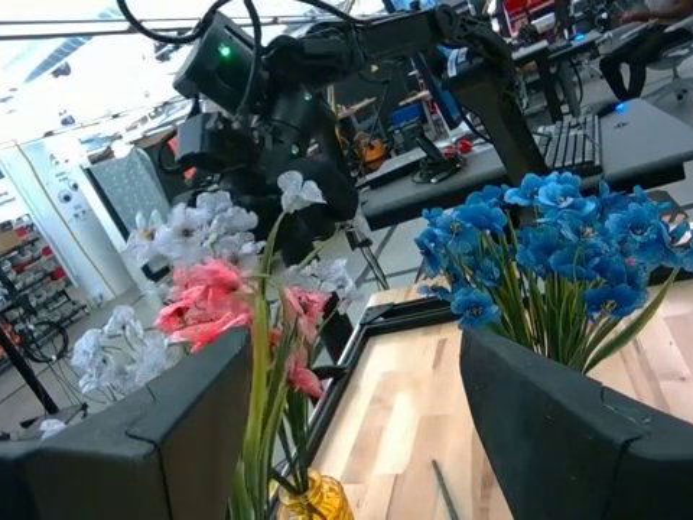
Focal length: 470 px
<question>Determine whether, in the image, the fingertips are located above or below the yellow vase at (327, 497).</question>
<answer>above</answer>
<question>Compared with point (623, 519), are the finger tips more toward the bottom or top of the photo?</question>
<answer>top</answer>
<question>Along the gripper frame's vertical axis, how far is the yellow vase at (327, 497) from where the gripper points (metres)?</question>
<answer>down 0.316 m</answer>
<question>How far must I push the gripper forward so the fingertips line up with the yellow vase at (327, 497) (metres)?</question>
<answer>0.255 m</answer>
